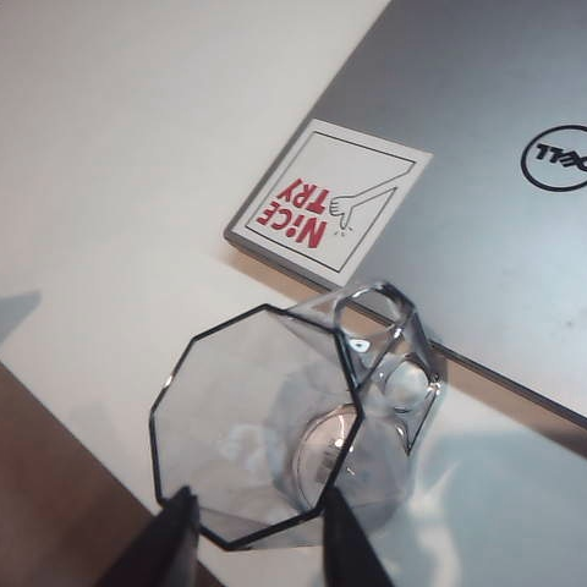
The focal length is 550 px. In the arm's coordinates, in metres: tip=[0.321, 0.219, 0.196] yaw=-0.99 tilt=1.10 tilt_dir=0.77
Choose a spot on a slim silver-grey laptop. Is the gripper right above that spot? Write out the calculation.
Slim silver-grey laptop: at (539, 243)
Spot straight below the gripper: (437, 572)
Offset right in the picture: about 0.065 m
Offset up in the picture: about 0.136 m
Picture right, in the arm's axes = (cos(yaw), sin(yaw)) = (cos(-0.99), sin(-0.99)) = (0.549, -0.836)
Picture up, in the arm's axes = (-sin(yaw), cos(yaw)) = (0.836, 0.549)
Move = offset right * picture right + offset up * picture up = 0.065 * (0.549, -0.836) + 0.136 * (0.836, 0.549) = (0.149, 0.020) m
Goal = tip + move = (0.321, 0.219) + (0.149, 0.020) = (0.470, 0.239) m
Length of the move = sqrt(0.149^2 + 0.020^2) = 0.150 m
Lined up (within 0.02 m)? 0.150 >= 0.02, so no
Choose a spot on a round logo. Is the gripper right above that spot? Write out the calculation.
Round logo: at (569, 155)
Spot straight below the gripper: (437, 572)
Offset right in the picture: about 0.086 m
Offset up in the picture: about 0.182 m
Picture right, in the arm's axes = (cos(yaw), sin(yaw)) = (cos(-0.99), sin(-0.99)) = (0.549, -0.836)
Picture up, in the arm's axes = (-sin(yaw), cos(yaw)) = (0.836, 0.549)
Move = offset right * picture right + offset up * picture up = 0.086 * (0.549, -0.836) + 0.182 * (0.836, 0.549) = (0.199, 0.028) m
Goal = tip + move = (0.321, 0.219) + (0.199, 0.028) = (0.520, 0.247) m
Length of the move = sqrt(0.199^2 + 0.028^2) = 0.201 m
Lined up (within 0.02 m)? 0.201 >= 0.02, so no
